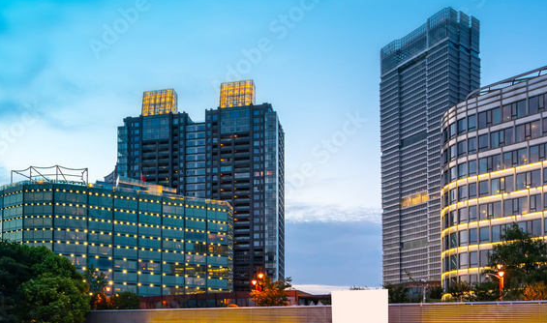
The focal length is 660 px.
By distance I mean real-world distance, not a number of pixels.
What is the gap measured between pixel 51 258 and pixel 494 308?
145ft

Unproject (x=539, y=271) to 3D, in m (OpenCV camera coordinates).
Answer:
(27.27, 11.36, 72.09)

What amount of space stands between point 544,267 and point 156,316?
134 ft

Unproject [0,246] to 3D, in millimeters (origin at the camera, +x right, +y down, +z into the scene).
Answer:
(-29731, 9258, 69642)

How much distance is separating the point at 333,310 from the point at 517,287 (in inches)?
890

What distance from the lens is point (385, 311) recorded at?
52.3m

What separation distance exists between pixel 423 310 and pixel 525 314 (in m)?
7.02

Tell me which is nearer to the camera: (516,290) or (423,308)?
(423,308)

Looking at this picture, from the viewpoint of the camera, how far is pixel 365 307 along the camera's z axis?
53049 mm

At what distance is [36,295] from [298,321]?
1013 inches

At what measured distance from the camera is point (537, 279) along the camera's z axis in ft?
228

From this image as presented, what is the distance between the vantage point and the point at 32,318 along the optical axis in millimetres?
61203

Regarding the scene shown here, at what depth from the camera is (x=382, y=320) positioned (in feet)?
171

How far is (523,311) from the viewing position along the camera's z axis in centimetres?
4982

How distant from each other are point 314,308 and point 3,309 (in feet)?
95.0

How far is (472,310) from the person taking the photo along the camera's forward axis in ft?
168

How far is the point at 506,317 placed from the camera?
1973 inches

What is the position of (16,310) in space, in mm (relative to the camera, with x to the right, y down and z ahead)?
(-24788, 14492, 61972)

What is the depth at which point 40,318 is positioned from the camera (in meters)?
61.6
